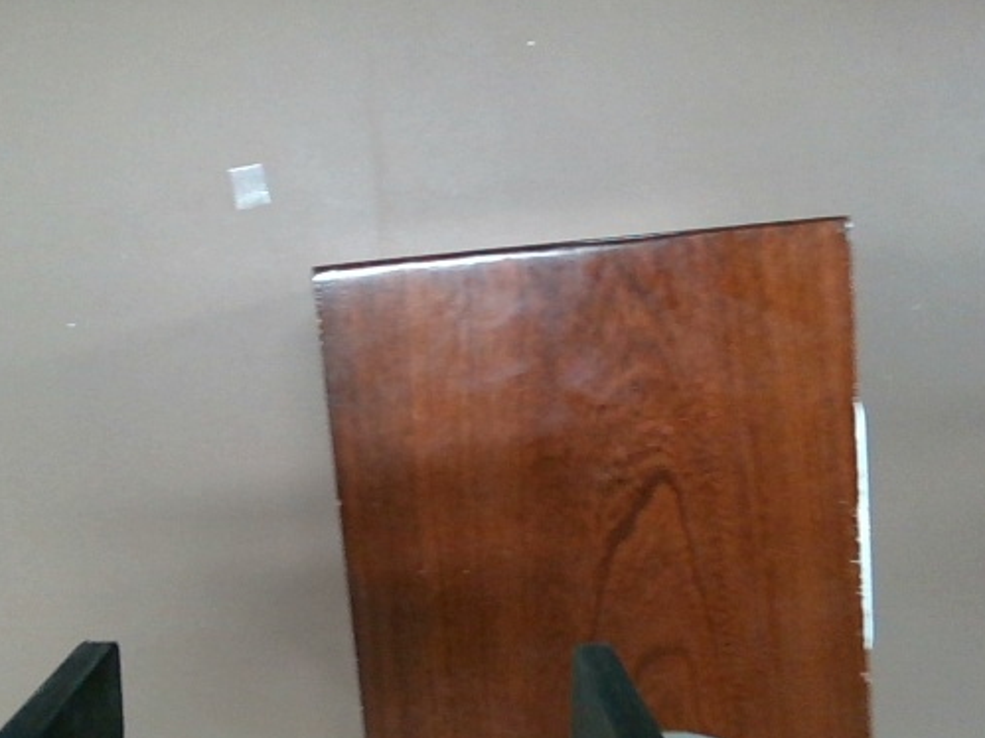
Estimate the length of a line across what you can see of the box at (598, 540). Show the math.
Actual span ≈ 24.8 cm
Endpoints: (347, 565), (854, 516)
Apparent span = sqrt((854 - 347)^2 + (565 - 516)^2) = 509 px
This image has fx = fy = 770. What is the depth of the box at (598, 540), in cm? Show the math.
Distance from the camera = focal length * actual span / apparent span = 770 * 24.8 / 509 = 37.5 cm
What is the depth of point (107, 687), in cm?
14.7
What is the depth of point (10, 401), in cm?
55.8
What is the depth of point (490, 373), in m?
0.358
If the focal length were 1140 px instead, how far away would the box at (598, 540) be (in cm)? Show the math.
Distance from the camera = focal length * actual span / apparent span = 1140 * 24.8 / 509 = 55.5 cm
